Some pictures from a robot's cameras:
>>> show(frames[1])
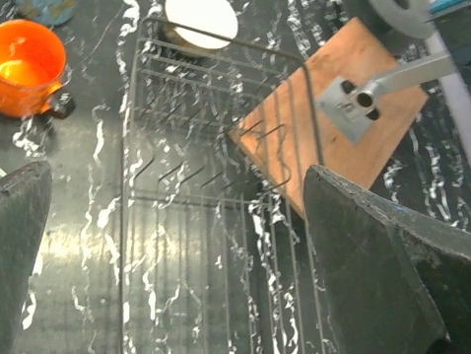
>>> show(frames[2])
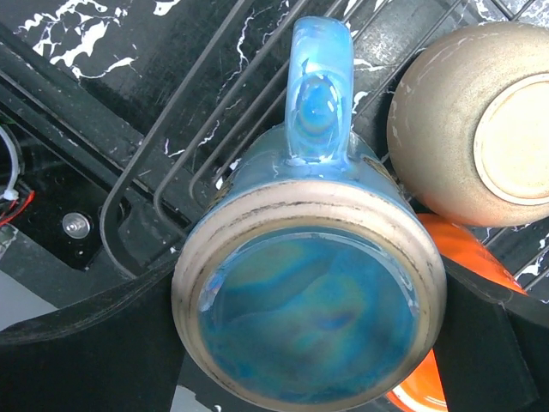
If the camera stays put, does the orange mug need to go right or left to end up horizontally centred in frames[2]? Left
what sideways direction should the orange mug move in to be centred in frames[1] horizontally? Right
